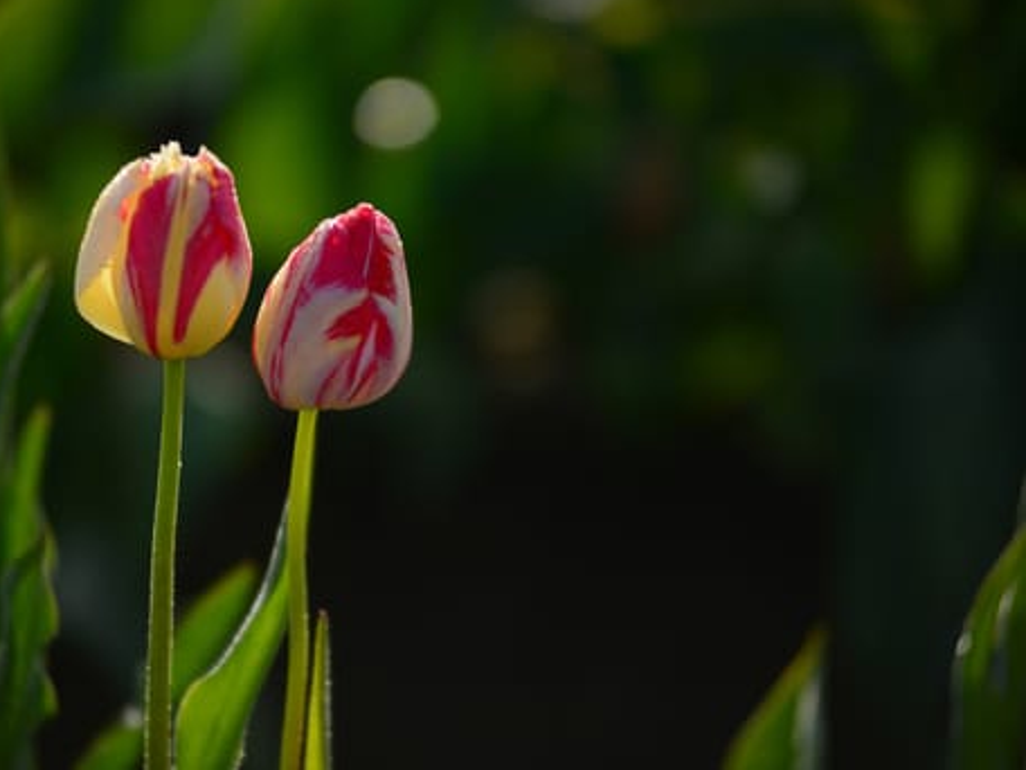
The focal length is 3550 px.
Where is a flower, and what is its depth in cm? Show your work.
Location: (165, 255)
Edges: (149, 354), (176, 142)
Apparent size = √((176 - 149)² + (354 - 142)²) = 214 px
True size ≈ 5.9 cm
Depth = focal length × true size / apparent size = 3550 × 5.9 / 214 = 97.9 cm
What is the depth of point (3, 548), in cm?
118.3
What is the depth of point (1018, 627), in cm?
112.8
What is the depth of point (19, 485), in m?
1.216
